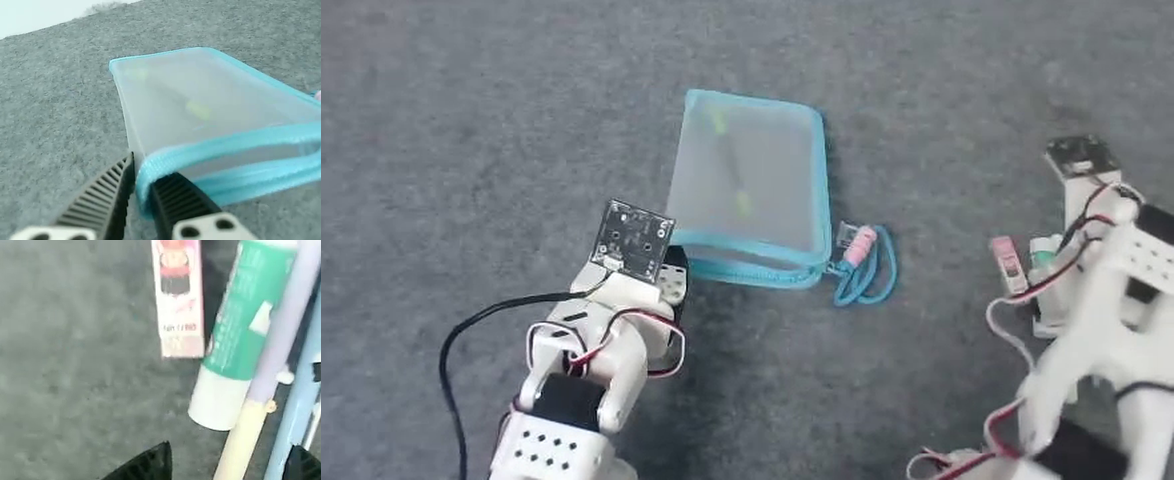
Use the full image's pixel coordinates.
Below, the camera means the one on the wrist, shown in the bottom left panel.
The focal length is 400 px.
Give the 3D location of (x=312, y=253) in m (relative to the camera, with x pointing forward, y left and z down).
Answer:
(0.140, -0.054, -0.038)

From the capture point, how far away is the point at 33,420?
17.6 centimetres

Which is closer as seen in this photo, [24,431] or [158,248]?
[158,248]

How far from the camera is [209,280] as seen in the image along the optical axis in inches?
6.12

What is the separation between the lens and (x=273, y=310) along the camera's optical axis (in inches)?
5.64

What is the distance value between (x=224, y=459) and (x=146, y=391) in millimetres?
44

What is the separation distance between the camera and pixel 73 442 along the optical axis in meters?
0.178

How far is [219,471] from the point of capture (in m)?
0.169

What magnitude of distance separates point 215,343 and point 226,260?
0.105ft

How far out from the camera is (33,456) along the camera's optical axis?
18.1 cm

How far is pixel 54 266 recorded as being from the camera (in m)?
0.160

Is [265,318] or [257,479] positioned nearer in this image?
[265,318]

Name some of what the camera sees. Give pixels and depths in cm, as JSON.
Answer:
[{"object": "eraser", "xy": [174, 271], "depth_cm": 14.3}]

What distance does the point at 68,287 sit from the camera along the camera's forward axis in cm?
16.1

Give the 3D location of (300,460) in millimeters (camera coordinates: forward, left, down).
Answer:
(117, -43, 31)

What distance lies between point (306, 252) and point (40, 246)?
0.097m

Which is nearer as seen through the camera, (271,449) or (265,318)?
(265,318)

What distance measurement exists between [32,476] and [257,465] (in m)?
0.102
